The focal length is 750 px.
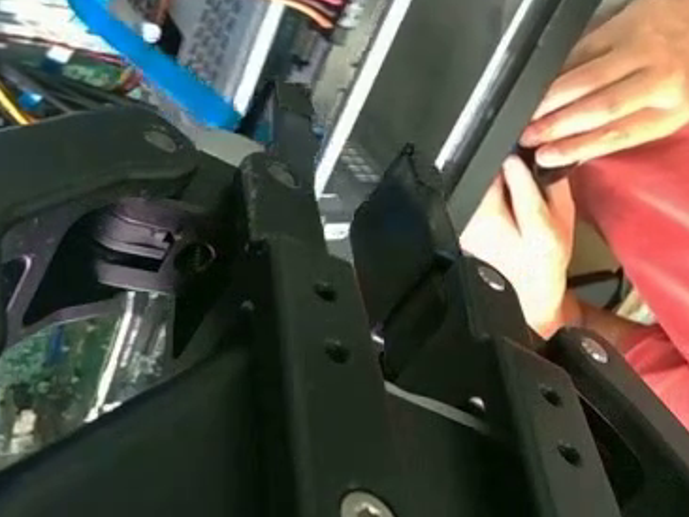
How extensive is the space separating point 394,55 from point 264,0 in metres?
0.109

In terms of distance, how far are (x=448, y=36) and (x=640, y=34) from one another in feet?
0.890

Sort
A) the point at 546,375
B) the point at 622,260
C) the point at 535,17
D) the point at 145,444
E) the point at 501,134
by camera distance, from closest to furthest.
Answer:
the point at 145,444
the point at 546,375
the point at 535,17
the point at 501,134
the point at 622,260

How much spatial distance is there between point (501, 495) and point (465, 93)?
0.203 metres

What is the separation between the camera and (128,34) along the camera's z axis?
0.597 ft

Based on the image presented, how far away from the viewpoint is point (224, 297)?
9.9 centimetres

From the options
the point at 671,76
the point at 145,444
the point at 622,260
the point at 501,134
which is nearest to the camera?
the point at 145,444

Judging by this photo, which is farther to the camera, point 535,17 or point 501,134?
point 501,134

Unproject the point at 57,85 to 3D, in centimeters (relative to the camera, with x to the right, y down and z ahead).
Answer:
(-11.5, -6.9, 28.8)

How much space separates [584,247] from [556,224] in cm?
41.1

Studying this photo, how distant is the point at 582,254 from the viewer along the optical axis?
971 millimetres

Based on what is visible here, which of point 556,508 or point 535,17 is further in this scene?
point 535,17

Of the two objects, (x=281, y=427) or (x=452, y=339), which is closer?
(x=281, y=427)

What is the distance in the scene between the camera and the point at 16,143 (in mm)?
90

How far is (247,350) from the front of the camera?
0.281ft

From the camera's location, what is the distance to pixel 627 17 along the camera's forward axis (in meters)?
0.514

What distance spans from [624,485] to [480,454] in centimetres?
3.0

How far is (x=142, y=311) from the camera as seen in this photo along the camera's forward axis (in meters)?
0.374

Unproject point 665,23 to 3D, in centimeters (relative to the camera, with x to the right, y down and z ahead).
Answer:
(22.0, -16.2, 51.5)

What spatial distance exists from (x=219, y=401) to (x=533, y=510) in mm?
33

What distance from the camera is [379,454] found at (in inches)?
2.84

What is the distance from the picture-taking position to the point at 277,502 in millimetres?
67

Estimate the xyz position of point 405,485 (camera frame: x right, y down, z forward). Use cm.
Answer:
(0.5, 2.1, 7.1)
